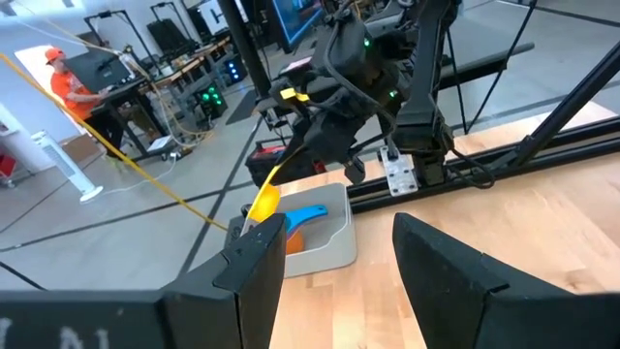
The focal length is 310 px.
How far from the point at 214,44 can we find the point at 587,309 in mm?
6053

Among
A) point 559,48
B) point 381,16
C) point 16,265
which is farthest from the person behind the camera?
point 16,265

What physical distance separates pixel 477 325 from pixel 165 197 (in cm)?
335.7

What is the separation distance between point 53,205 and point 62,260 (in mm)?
1782

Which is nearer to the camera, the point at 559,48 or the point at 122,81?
the point at 559,48

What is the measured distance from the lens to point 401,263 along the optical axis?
0.098 metres

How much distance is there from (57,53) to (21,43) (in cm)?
143.9

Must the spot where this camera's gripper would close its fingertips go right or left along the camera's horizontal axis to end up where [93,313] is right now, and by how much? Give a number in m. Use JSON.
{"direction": "left", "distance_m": 0.035}

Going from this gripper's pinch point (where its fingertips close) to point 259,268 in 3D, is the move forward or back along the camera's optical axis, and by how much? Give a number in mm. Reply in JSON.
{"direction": "back", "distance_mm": 39}

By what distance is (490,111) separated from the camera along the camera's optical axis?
2332 mm

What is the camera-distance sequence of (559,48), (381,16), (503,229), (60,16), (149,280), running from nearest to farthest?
(381,16), (503,229), (149,280), (559,48), (60,16)

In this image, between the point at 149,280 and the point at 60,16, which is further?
the point at 60,16

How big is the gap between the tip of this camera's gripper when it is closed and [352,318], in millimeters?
373

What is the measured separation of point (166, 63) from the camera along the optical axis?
452.5 cm

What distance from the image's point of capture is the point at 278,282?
9.1cm

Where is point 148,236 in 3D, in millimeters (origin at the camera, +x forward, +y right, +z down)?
(2565, -1346, 481)

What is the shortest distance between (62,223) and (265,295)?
432.3 cm

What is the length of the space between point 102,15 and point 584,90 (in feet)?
18.171

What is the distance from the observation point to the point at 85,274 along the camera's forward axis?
94.56 inches

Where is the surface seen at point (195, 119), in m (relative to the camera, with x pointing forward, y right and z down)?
(4.458, -1.670, -0.822)

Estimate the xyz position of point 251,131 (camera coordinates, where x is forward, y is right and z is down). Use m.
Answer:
(3.752, -0.730, -0.551)

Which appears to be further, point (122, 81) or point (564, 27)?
point (122, 81)

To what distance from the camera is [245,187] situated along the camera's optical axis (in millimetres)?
2664

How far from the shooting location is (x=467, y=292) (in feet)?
0.212

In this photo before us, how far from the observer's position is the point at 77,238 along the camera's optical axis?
2989 mm

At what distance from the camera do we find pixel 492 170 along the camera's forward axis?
544 millimetres

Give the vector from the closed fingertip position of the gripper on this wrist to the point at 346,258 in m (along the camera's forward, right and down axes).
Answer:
(0.395, 0.044, 0.111)
